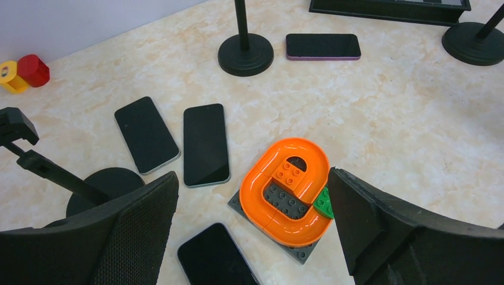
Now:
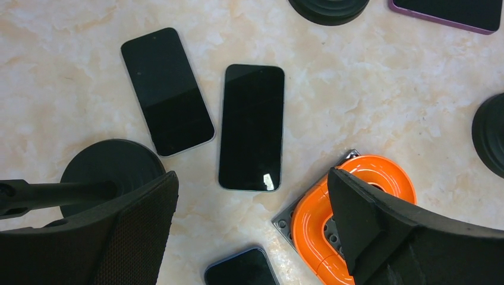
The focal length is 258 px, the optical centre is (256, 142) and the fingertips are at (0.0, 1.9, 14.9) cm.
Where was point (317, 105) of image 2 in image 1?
[250, 122]
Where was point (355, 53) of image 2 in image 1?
[270, 87]
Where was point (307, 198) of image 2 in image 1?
[248, 178]
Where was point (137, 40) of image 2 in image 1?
[125, 107]
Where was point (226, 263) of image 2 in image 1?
[193, 240]
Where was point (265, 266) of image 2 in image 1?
[228, 239]
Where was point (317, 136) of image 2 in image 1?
[253, 141]
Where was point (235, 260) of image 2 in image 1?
[200, 236]
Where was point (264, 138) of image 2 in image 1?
[214, 148]
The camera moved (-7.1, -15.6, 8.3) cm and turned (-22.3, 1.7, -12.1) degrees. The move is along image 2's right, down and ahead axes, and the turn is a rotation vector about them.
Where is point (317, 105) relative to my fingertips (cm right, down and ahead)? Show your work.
In image 1: (250, 122)
Lens distortion: small
With the camera's turn undone = (250, 122) rotated by (22.3, -1.7, 12.1) degrees = (258, 11)
Disparity in y = 11 − 105 = -94 px
Pixels from centre = 11 − 142 = -131 px
Depth = (focal length × move down − pixels from centre × move ahead) ÷ disparity = (258 × (-15.6) − (-131) × 8.3) ÷ (-94) = (-4024.8 − (-1087.3)) ÷ (-94) = -2937.5 ÷ (-94) = 31.2 cm
Right of the camera = (x − centre x) × depth ÷ focal length = (317 − 256) × 31.2 ÷ 258 = 7.4 cm
Down from the camera = (y − centre y) × depth ÷ focal length = (105 − 142) × 31.2 ÷ 258 = -4.5 cm
From the fingertips = (right, down, depth) − fingertips = (7.4, -4.5, 31.2) − (0.0, 1.9, 14.9) = (7.4, -6.4, 16.3) cm
Would closing now pinch that exact spot? no
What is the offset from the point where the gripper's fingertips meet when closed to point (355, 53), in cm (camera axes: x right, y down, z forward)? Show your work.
In image 1: (270, 87)
Lens distortion: small
With the camera's turn undone = (270, 87) rotated by (22.3, -1.7, 12.1) degrees = (289, -29)
Disparity in y = -29 − 53 = -82 px
Pixels from centre = -29 − 142 = -171 px
Depth = (focal length × move down − pixels from centre × move ahead) ÷ disparity = (258 × (-15.6) − (-171) × 8.3) ÷ (-82) = (-4024.8 − (-1419.3)) ÷ (-82) = -2605.5 ÷ (-82) = 31.8 cm
Right of the camera ≈ 12.3 cm
Down from the camera ≈ -11.1 cm
From the fingertips = (right, down, depth) − fingertips = (12.3, -11.1, 31.8) − (0.0, 1.9, 14.9) = (12.3, -13.0, 16.9) cm
Would closing now pinch that exact spot? no
